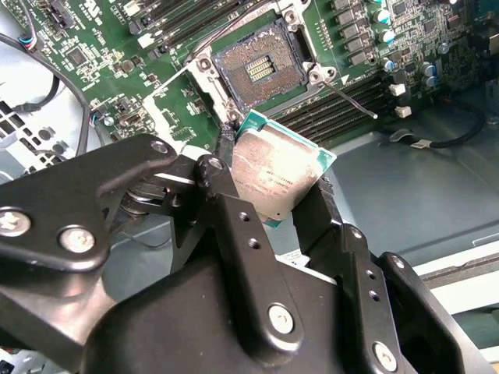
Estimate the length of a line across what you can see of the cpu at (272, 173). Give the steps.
Actual size ≈ 3.9 cm
Endpoints: (233, 151), (306, 192)
Size in the image = √((306 - 233)² + (192 - 151)²) = 84 px
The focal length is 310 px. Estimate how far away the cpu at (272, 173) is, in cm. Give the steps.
Depth = focal length × actual size / size in the image = 310 × 3.9 / 84 = 14.4 cm
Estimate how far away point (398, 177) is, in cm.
21.9
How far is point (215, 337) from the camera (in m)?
0.061
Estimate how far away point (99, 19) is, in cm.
22.0
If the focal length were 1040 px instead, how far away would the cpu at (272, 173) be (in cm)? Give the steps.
Depth = focal length × actual size / size in the image = 1040 × 3.9 / 84 = 48.3 cm
